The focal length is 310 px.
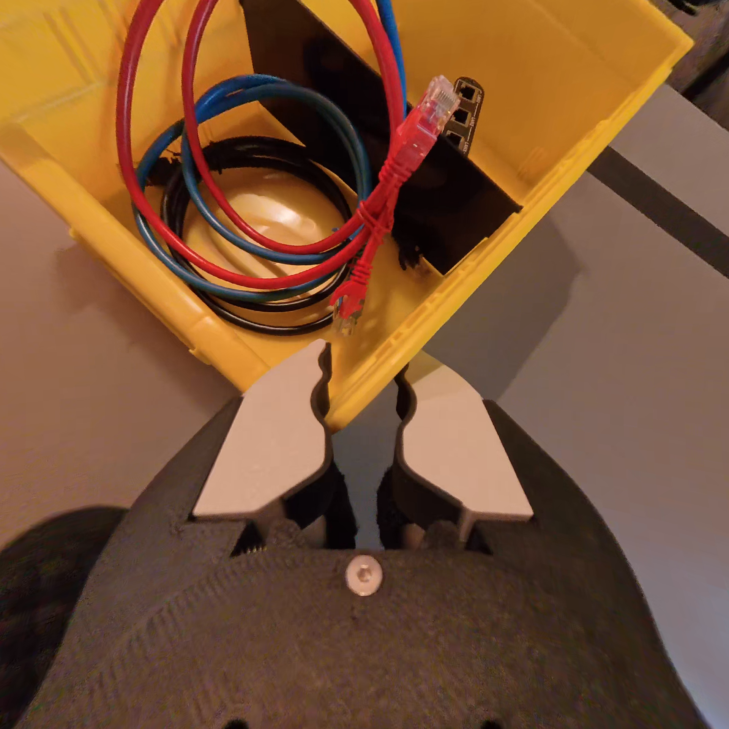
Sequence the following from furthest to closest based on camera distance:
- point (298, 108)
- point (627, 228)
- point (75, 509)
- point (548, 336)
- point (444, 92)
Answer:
1. point (627, 228)
2. point (548, 336)
3. point (298, 108)
4. point (75, 509)
5. point (444, 92)

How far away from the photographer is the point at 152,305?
5.24 inches

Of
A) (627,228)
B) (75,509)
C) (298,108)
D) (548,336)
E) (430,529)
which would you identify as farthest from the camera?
(627,228)

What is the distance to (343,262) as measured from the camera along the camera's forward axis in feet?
0.517

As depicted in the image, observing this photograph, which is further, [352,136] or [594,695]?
[352,136]

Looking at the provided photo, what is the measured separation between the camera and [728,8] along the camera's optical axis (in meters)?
1.897

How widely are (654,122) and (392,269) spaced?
0.348 m

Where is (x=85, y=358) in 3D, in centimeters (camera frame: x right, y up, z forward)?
(-15.3, 0.3, 16.8)

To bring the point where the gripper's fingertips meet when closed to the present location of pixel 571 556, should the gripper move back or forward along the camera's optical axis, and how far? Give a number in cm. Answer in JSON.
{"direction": "back", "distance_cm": 8.8}

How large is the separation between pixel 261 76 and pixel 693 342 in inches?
14.42

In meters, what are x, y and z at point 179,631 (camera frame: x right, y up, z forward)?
(-0.026, -0.038, 0.044)

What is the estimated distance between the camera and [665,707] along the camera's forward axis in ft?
0.133

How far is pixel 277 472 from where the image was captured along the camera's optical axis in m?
0.071

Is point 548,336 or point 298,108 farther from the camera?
point 548,336

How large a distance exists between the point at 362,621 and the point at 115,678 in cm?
3.2

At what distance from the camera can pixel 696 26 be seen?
1.785 m

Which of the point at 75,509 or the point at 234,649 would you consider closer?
the point at 234,649

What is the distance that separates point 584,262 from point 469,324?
124mm

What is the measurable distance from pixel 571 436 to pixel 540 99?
0.752ft

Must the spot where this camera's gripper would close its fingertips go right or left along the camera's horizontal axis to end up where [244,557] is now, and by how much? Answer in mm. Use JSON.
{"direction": "left", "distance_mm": 20}

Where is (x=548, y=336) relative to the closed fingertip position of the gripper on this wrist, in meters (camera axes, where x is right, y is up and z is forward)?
(0.136, 0.012, 0.082)

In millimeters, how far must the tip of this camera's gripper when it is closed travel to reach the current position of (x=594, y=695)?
121

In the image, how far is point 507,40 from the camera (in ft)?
0.648

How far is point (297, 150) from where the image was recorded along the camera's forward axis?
7.98 inches

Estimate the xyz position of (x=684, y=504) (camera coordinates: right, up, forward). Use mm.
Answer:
(222, -97, 212)

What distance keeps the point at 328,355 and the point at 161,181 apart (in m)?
0.169

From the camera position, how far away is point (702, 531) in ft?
0.686
